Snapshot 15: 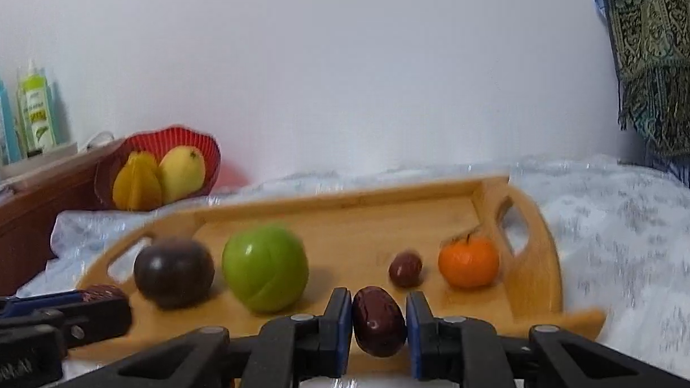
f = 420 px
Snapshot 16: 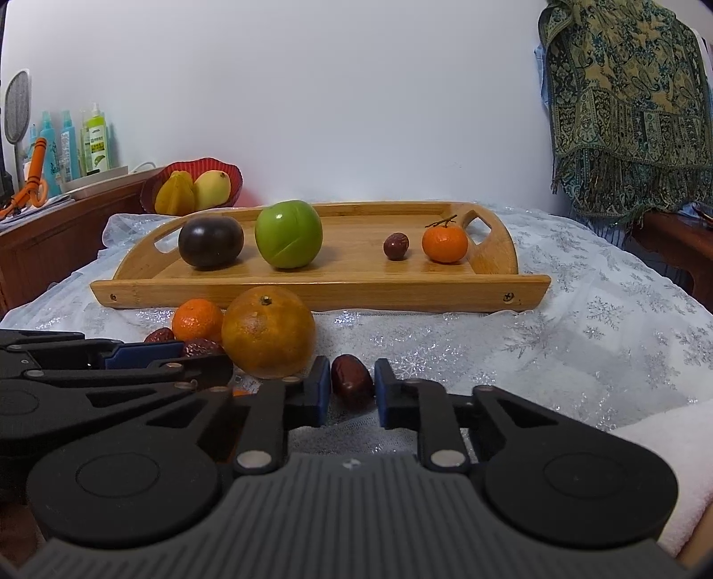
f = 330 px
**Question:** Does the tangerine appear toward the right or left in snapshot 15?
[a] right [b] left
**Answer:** a

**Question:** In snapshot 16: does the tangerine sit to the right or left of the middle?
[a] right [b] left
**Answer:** b

